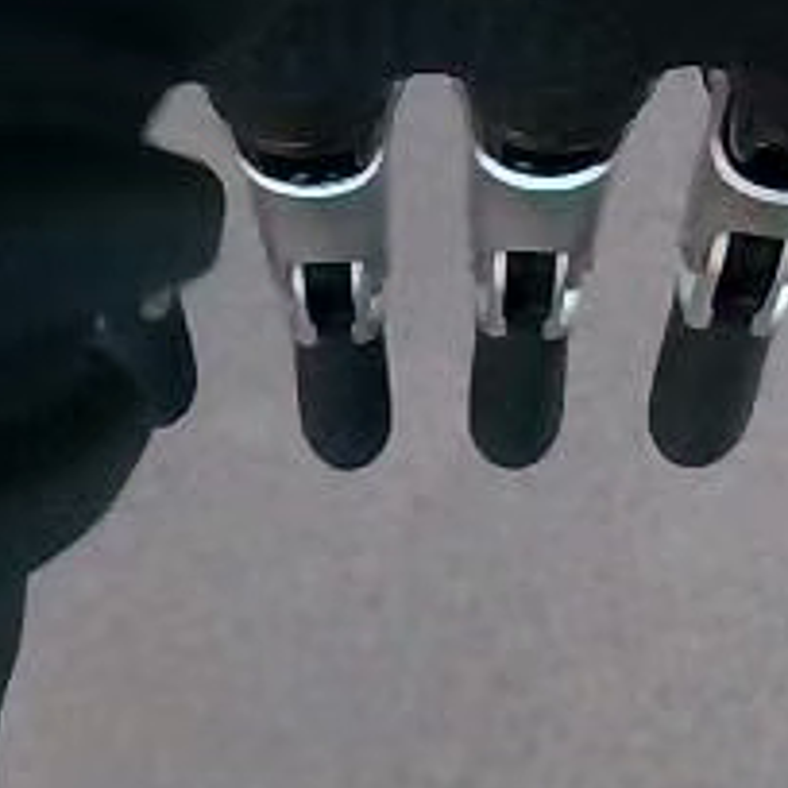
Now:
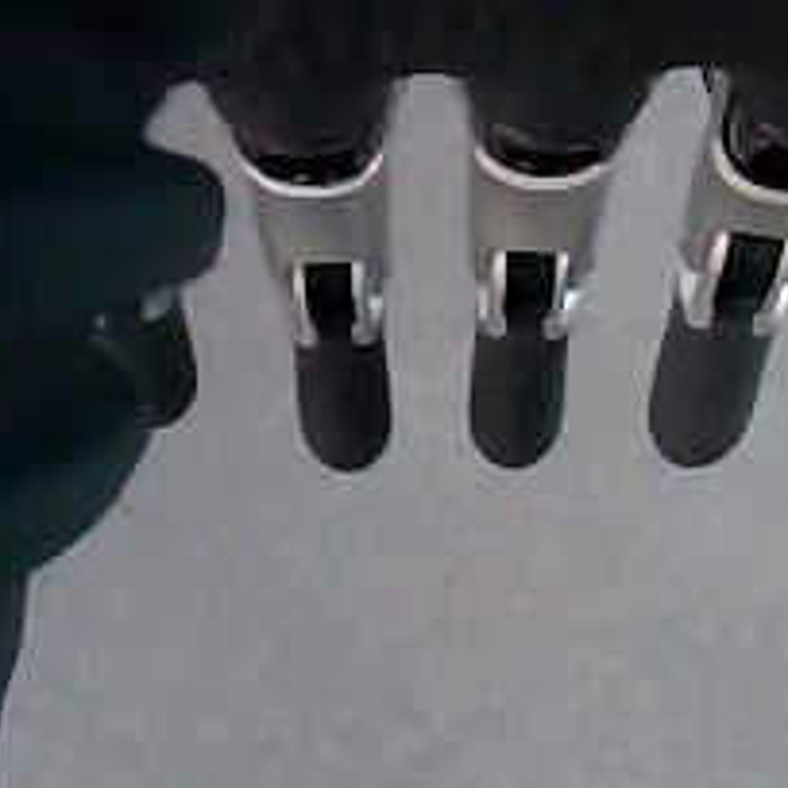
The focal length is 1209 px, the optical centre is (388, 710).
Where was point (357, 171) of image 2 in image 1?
on the gripper
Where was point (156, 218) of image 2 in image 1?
on the gripper
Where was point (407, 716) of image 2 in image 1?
[527, 614]
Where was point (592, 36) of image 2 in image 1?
on the gripper
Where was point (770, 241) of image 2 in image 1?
on the gripper
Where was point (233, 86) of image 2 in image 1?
on the gripper
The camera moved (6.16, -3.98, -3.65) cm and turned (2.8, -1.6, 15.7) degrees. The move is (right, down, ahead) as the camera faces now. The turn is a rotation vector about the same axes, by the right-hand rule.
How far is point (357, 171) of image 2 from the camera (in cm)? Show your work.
In image 1: it moves with the camera, so can't triangulate
Depth ~ 14.6 cm
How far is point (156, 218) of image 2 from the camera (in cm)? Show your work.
In image 1: it moves with the camera, so can't triangulate
Depth ~ 7.7 cm
